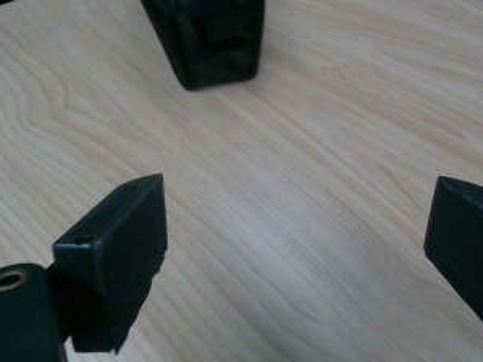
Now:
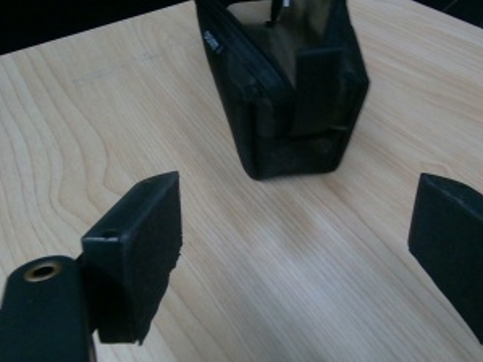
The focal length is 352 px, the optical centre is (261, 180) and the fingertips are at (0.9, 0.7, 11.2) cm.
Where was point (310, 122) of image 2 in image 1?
[221, 30]
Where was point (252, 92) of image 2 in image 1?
[171, 8]
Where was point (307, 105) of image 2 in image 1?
[215, 15]
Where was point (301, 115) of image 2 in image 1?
[213, 26]
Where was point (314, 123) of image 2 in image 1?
[223, 31]
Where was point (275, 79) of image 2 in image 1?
out of view
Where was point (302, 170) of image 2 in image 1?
[227, 80]
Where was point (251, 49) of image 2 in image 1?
out of view
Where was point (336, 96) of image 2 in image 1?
[235, 4]
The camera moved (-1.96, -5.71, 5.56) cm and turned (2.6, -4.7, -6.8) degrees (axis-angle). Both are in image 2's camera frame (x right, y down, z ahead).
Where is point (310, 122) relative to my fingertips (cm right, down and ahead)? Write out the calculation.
Match in image 1: (221, 30)
Lens distortion: small
With the camera's turn undone = (221, 30) rotated by (-2.6, 4.7, 6.8) degrees = (267, 47)
Shift in y = 47 - 122 = -75 px
Pixels from centre = 47 - 180 = -133 px
Depth = (focal length * move down - pixels from centre * move ahead) / shift = (352 * (-5.71) - (-133) * 5.56) / (-75) = (-2009.92 - (-739.48)) / (-75) = -1270.44 / (-75) = 16.9 cm
Right of the camera = (x - centre x) * depth / focal length = (310 - 261) * 16.9 / 352 = 2.4 cm
Down from the camera = (y - centre y) * depth / focal length = (122 - 180) * 16.9 / 352 = -2.8 cm
Offset = (right, down, depth) - fingertips = (2.4, -2.8, 16.9) - (0.9, 0.7, 11.2) = (1.5, -3.5, 5.7) cm
Would closing now pinch that exact spot? no
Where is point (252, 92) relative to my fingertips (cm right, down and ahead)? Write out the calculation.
Match in image 1: (171, 8)
Lens distortion: small
With the camera's turn undone = (171, 8) rotated by (-2.6, 4.7, 6.8) degrees = (222, 22)
Shift in y = 22 - 92 = -70 px
Pixels from centre = 22 - 180 = -158 px
Depth = (focal length * move down - pixels from centre * move ahead) / shift = (352 * (-5.71) - (-158) * 5.56) / (-70) = (-2009.92 - (-878.48)) / (-70) = -1131.44 / (-70) = 16.2 cm
Right of the camera = (x - centre x) * depth / focal length = (252 - 261) * 16.2 / 352 = -0.4 cm
Down from the camera = (y - centre y) * depth / focal length = (92 - 180) * 16.2 / 352 = -4.0 cm
Offset = (right, down, depth) - fingertips = (-0.4, -4.0, 16.2) - (0.9, 0.7, 11.2) = (-1.3, -4.7, 5.0) cm
Would closing now pinch that exact spot? no
